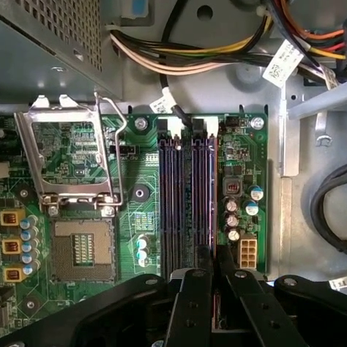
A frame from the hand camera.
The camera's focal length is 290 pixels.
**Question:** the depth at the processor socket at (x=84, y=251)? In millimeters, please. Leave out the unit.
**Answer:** 190

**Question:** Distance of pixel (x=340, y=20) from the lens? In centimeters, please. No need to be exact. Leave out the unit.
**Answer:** 15

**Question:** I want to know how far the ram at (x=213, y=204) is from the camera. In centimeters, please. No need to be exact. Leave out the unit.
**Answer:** 17

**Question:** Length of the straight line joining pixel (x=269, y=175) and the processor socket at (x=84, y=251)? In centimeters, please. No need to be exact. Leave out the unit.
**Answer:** 13

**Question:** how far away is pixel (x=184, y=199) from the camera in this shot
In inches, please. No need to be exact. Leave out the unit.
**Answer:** 7

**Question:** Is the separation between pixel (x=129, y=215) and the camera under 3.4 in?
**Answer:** No

